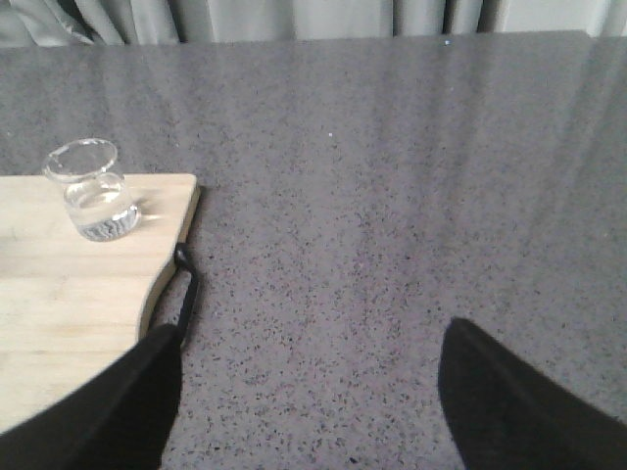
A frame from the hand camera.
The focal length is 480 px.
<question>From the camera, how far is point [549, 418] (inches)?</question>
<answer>2.9 inches</answer>
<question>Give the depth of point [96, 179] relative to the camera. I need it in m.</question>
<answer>0.329 metres</answer>
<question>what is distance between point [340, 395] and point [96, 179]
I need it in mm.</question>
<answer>215 millimetres</answer>
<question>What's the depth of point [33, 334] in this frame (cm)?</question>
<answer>29.9 centimetres</answer>
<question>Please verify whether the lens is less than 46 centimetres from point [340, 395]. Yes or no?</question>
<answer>Yes</answer>
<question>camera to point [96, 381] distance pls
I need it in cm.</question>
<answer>8.6 centimetres</answer>
